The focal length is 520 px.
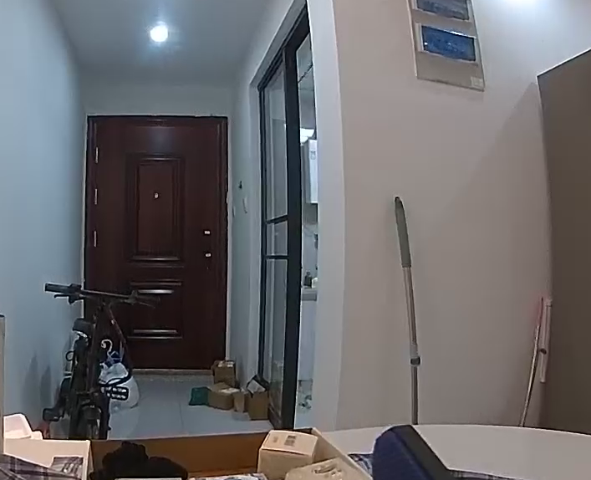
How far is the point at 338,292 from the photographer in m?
1.755

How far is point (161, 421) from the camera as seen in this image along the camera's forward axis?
2892mm

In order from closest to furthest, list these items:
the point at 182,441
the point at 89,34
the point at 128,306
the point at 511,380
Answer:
1. the point at 182,441
2. the point at 511,380
3. the point at 89,34
4. the point at 128,306

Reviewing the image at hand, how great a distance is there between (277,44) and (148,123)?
1.847 m

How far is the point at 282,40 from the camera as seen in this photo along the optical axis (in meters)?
2.708

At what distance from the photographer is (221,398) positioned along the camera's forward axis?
127.03 inches

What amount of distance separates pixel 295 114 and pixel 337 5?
1040mm

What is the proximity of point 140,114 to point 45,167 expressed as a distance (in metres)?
1.759

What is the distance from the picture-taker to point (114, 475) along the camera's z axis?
369 millimetres

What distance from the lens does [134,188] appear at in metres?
4.163

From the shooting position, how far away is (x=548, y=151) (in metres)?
1.969

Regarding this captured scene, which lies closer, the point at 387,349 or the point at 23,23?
the point at 387,349

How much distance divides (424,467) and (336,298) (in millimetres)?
1706

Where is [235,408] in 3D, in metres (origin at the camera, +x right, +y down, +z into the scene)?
(-0.362, 1.084, 3.186)

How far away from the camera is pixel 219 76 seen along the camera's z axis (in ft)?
13.142

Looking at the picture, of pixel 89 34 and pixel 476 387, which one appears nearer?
pixel 476 387

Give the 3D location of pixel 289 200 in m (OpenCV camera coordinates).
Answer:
(-0.029, -0.213, 2.786)

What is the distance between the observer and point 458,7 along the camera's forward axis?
6.264 ft

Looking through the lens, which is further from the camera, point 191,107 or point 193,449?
point 191,107

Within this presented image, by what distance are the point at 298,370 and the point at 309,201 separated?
92.7cm

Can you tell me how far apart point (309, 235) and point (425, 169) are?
3.389 feet

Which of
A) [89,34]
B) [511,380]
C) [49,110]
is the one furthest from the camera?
[89,34]

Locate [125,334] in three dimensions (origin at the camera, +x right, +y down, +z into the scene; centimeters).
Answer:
(-140.4, 79.5, 407.5)
